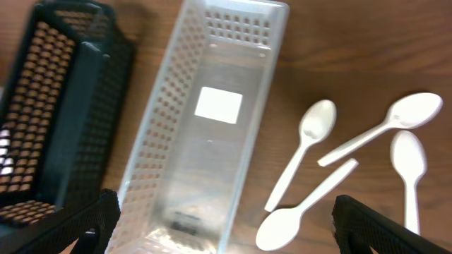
To avoid the dark basket at (65, 90), the gripper should sidestep right.
Toward the white plastic spoon at (318, 122), the white perforated container at (186, 173) needs a camera-frame move of 0.18 m to the right, 0.07 m up and 0.02 m back.
Toward the dark basket at (65, 90), the white perforated container at (186, 173) must move in the image in this vertical direction: up.
